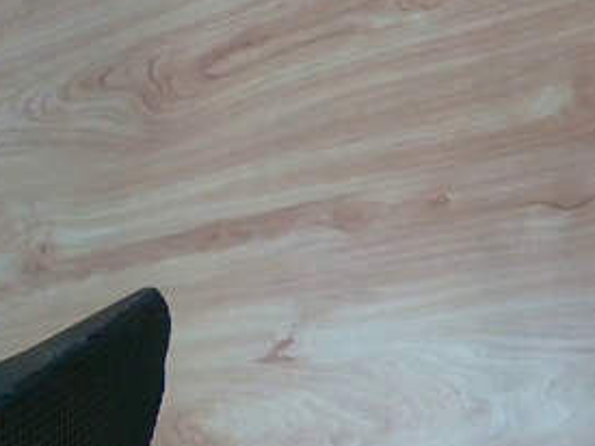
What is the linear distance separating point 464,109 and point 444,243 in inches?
2.35

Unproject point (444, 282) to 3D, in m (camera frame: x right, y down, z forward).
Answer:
(0.064, 0.026, 0.361)

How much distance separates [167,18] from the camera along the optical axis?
0.492 metres

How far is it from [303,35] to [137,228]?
0.481ft

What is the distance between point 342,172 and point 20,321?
0.821 feet

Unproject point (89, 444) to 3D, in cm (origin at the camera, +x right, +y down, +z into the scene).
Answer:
(-2.8, 3.0, 12.1)

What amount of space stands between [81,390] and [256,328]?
0.308 m

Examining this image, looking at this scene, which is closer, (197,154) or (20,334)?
(197,154)

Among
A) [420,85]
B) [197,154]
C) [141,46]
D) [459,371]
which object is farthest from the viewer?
[141,46]

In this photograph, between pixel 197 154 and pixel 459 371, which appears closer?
pixel 459 371

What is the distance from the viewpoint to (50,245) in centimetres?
53.4

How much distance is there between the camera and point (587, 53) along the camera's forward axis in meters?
0.330

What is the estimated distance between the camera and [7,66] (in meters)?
0.585

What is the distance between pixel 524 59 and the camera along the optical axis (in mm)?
347

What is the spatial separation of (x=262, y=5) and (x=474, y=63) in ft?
0.442

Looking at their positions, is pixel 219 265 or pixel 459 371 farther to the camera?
pixel 219 265

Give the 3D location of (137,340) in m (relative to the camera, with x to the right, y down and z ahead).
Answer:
(-0.025, 0.019, 0.139)

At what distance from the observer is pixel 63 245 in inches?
20.68

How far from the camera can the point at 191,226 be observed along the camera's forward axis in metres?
0.460

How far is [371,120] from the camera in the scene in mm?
395

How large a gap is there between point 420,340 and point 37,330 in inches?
10.48

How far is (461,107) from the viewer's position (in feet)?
1.195

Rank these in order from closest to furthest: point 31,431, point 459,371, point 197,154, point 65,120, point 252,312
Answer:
1. point 31,431
2. point 459,371
3. point 252,312
4. point 197,154
5. point 65,120
